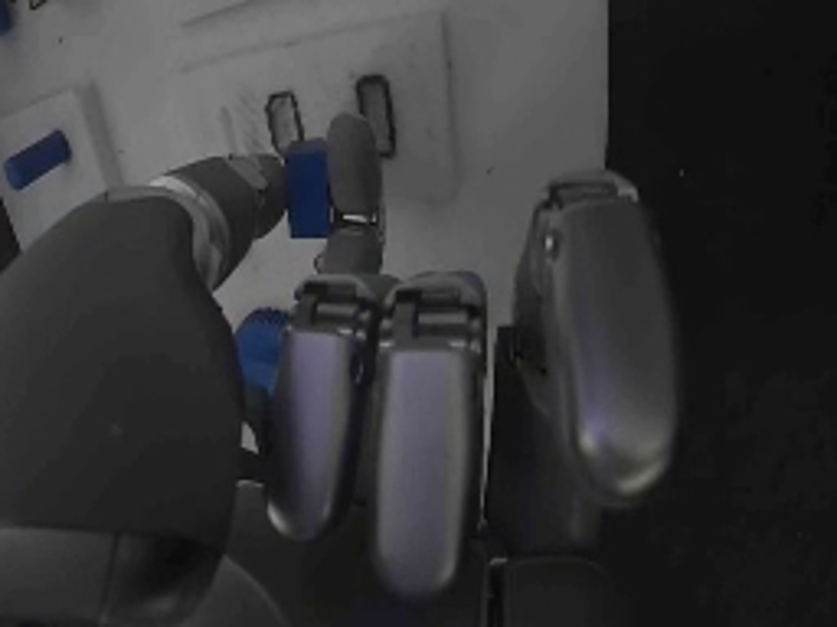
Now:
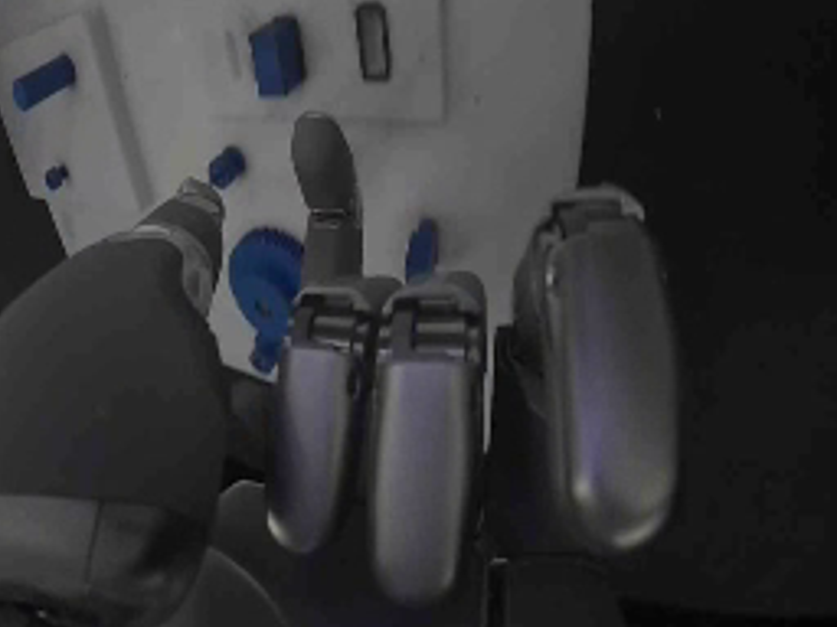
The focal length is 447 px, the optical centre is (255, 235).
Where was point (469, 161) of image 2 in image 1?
[481, 236]
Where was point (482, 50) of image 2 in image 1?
[492, 119]
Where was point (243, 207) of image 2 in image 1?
[246, 287]
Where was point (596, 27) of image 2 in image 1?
[613, 85]
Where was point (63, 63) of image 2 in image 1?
[57, 140]
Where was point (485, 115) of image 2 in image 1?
[497, 188]
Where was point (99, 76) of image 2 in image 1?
[94, 154]
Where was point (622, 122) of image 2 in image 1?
[643, 183]
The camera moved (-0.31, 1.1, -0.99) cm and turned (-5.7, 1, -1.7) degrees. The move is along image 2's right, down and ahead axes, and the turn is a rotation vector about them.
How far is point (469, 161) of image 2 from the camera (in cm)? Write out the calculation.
In image 1: (481, 236)
Lens distortion: too large to triangulate
Estimated depth: about 16.5 cm
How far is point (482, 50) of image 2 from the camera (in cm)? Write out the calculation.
In image 1: (492, 119)
Lens distortion: too large to triangulate
Estimated depth: about 14.3 cm
